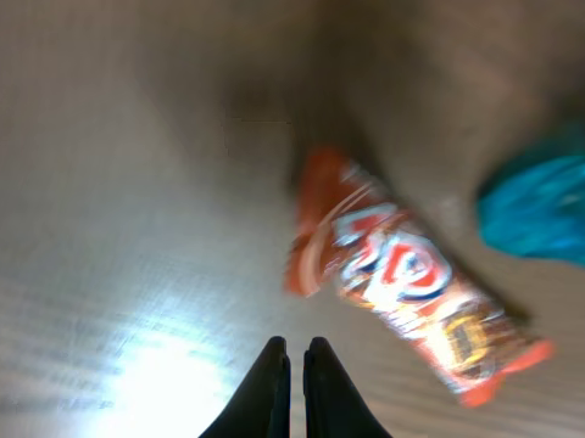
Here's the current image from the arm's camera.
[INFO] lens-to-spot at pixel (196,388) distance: 184 millimeters
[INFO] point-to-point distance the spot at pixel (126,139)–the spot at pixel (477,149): 157 millimeters
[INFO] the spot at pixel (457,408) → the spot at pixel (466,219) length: 104 millimeters
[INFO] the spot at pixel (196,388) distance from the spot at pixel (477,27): 209 millimeters
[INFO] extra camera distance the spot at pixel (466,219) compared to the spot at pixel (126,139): 32 millimeters
